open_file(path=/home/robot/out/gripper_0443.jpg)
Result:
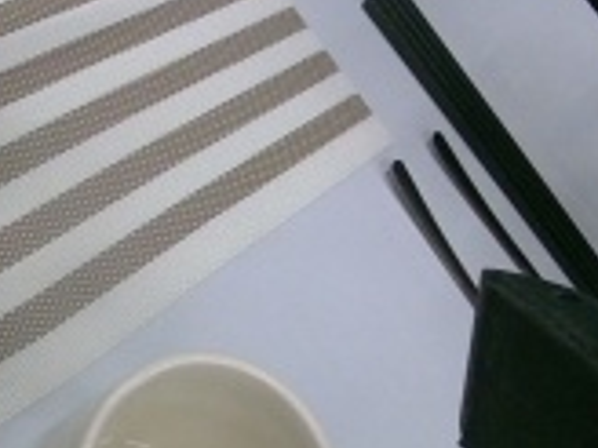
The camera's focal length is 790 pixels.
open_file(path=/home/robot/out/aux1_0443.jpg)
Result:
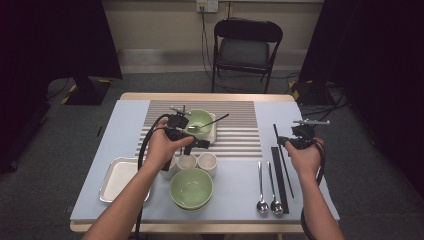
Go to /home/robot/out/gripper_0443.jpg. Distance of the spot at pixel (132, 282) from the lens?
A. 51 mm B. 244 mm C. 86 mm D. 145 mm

B

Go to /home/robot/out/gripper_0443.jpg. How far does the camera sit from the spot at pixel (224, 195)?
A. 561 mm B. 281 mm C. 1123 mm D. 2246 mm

B

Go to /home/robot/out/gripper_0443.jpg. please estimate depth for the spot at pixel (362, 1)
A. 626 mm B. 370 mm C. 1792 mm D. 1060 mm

B

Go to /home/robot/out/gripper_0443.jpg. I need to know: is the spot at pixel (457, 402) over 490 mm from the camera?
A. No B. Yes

A

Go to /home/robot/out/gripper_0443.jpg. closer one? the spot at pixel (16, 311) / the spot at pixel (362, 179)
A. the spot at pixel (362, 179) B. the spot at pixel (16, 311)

B

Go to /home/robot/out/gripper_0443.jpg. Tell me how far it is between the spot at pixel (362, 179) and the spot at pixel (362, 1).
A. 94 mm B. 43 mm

A

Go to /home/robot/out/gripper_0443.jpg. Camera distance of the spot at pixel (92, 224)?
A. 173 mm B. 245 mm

B

